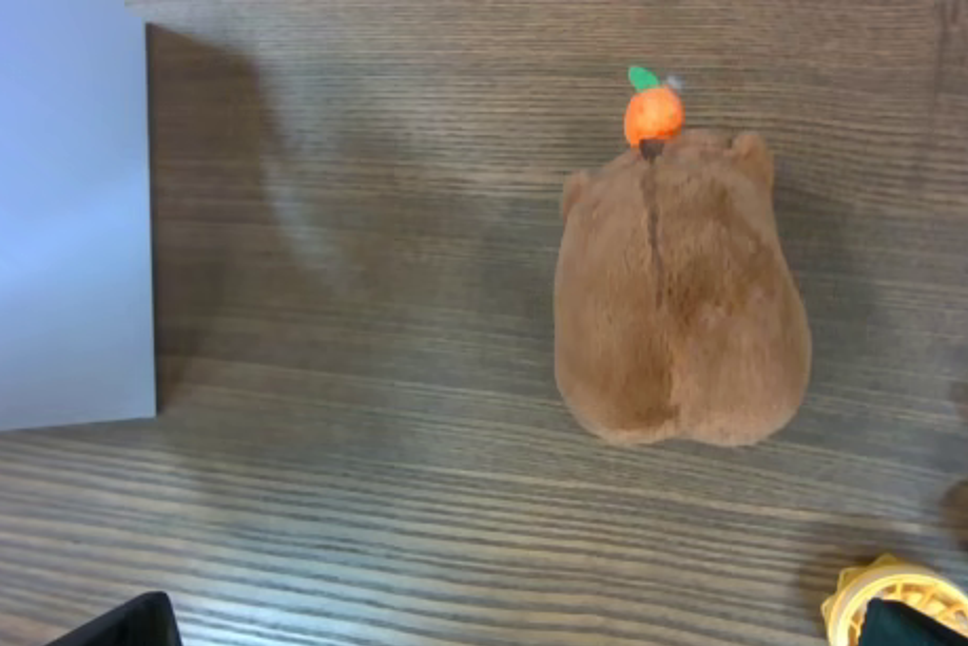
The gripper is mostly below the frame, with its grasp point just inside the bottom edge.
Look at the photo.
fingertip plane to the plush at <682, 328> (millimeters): 113
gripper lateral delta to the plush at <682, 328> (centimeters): right: 4.5
